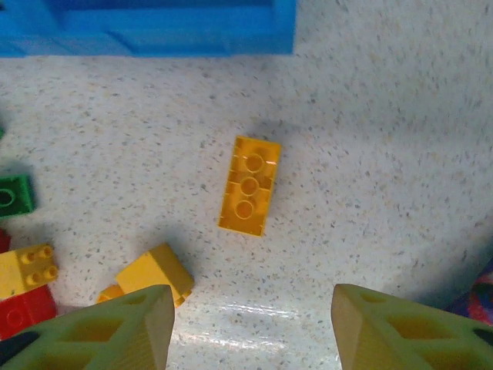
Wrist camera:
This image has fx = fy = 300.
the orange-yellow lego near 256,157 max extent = 63 millimetres.
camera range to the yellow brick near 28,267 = 219 millimetres.
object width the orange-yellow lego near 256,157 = 31 millimetres.
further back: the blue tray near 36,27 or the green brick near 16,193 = The green brick.
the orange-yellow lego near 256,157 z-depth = 204 millimetres.
